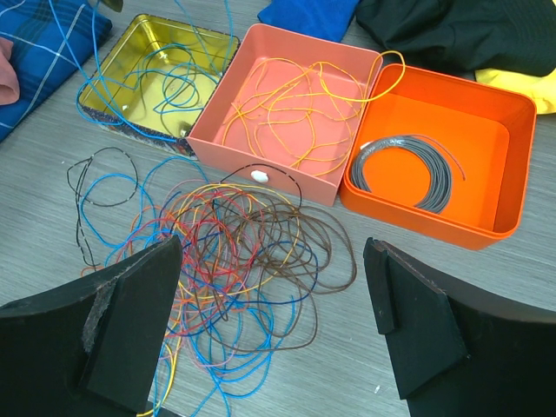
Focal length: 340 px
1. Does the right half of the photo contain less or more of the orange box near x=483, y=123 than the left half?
More.
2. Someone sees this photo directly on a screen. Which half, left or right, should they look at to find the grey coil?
Right.
